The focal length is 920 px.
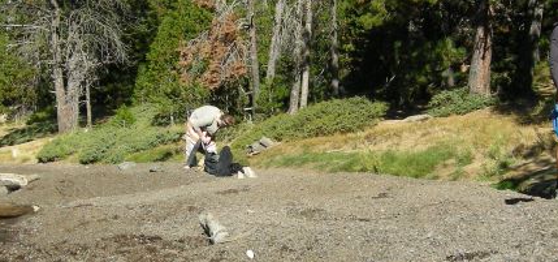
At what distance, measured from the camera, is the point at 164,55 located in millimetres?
36767

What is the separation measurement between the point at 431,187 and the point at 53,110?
3219cm

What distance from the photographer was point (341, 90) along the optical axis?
108 feet

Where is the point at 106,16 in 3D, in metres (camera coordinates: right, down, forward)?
(-7.06, -4.66, 37.96)

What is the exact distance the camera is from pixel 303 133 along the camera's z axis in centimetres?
2524

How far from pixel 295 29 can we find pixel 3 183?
10354mm

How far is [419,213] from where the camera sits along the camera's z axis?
11.1m

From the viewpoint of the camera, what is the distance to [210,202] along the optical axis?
1480 cm

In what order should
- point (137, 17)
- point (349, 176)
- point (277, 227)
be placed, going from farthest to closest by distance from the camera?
1. point (137, 17)
2. point (349, 176)
3. point (277, 227)

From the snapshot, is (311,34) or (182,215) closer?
(182,215)

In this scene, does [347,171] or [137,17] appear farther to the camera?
[137,17]

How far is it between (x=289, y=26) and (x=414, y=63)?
411 centimetres

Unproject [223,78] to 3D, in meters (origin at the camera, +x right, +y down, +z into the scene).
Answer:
(-1.91, -1.77, 31.68)

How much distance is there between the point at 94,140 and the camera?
31.8m

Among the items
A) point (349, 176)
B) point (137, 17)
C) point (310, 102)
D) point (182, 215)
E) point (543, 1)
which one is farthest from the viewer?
point (137, 17)

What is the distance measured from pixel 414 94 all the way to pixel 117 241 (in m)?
18.1

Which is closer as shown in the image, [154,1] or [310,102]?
[310,102]

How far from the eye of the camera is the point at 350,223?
1062 centimetres

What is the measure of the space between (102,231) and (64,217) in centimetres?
251

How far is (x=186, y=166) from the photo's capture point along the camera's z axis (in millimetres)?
20318

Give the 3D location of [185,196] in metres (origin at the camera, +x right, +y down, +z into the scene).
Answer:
(-1.61, 1.12, 15.94)

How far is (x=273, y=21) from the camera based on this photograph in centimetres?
3118

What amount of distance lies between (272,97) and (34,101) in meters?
17.7
